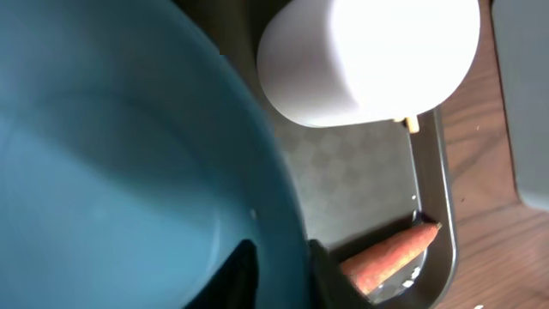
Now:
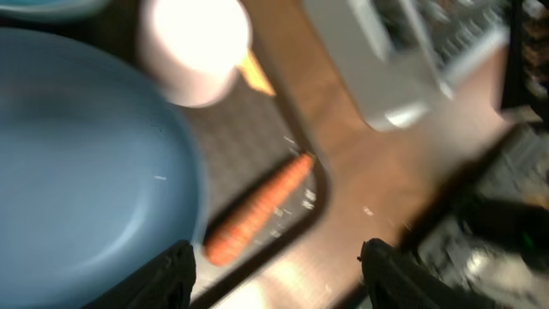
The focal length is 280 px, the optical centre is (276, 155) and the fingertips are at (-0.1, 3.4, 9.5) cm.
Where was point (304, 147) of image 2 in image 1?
[433, 215]
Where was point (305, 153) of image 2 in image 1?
[435, 224]
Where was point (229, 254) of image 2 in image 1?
out of view
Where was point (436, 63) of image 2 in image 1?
out of view
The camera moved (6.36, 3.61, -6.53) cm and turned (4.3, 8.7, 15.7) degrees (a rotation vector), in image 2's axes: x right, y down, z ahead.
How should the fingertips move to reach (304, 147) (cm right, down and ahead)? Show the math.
In image 1: (433, 215)
Lens distortion: small
Corrected for the turn = (433, 215) rotated by (-4.3, -8.7, -15.7) degrees = (395, 195)
Disparity in x = 395 − 304 = 91 px
Pixels from centre = 395 − 276 = 119 px
Depth = (focal length × move right − pixels from centre × move ahead) / disparity = (280 × 6.36 − 119 × (-6.53)) / 91 = (1780.8 − (-777.07)) / 91 = 2557.87 / 91 = 28.1 cm
Right of the camera = (x − centre x) × depth / focal length = (304 − 276) × 28.1 / 280 = 2.8 cm
Down from the camera = (y − centre y) × depth / focal length = (147 − 155) × 28.1 / 280 = -0.8 cm
Offset = (right, down, depth) − fingertips = (2.8, -0.8, 28.1) − (-0.1, 3.4, 9.5) = (2.9, -4.2, 18.6) cm
Would the fingertips close on that exact spot? no
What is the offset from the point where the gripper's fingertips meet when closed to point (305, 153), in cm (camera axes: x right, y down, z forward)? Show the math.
In image 1: (435, 224)
Lens distortion: small
Corrected for the turn = (435, 224) rotated by (-4.3, -8.7, -15.7) degrees = (399, 203)
Disparity in x = 399 − 305 = 94 px
Pixels from centre = 399 − 276 = 123 px
Depth = (focal length × move right − pixels from centre × move ahead) / disparity = (280 × 6.36 − 123 × (-6.53)) / 94 = (1780.8 − (-803.19)) / 94 = 2583.99 / 94 = 27.5 cm
Right of the camera = (x − centre x) × depth / focal length = (305 − 276) × 27.5 / 280 = 2.8 cm
Down from the camera = (y − centre y) × depth / focal length = (153 − 155) × 27.5 / 280 = -0.2 cm
Offset = (right, down, depth) − fingertips = (2.8, -0.2, 27.5) − (-0.1, 3.4, 9.5) = (2.9, -3.6, 18.0) cm
Would the fingertips close on that exact spot? no
